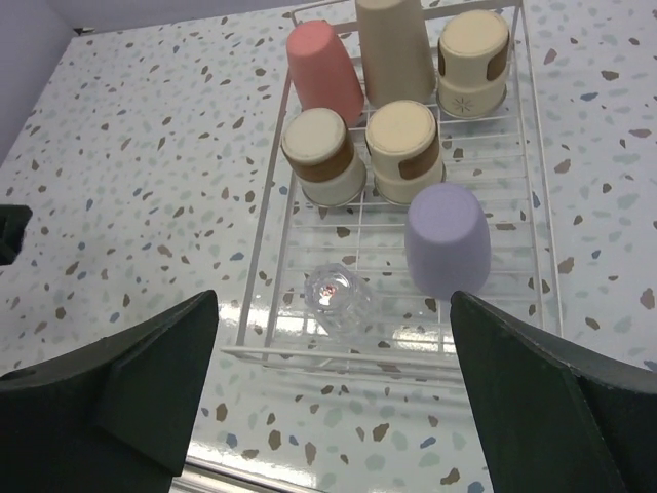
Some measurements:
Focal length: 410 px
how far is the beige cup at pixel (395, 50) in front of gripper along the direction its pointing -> The beige cup at pixel (395, 50) is 343 millimeters ahead.
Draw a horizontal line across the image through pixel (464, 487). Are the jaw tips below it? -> No.
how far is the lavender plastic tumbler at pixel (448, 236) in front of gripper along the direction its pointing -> The lavender plastic tumbler at pixel (448, 236) is 114 millimeters ahead.
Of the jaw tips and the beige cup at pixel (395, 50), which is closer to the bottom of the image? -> The jaw tips are nearer the bottom of the image than the beige cup at pixel (395, 50).
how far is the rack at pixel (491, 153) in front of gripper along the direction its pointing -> The rack is 316 millimeters ahead.
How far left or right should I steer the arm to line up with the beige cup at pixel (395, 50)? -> Roughly 62 millimeters right for the beige cup at pixel (395, 50).
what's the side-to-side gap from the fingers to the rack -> Looks like 185 millimeters right.
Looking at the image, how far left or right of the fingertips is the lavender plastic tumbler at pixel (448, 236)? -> That's 82 millimeters right.
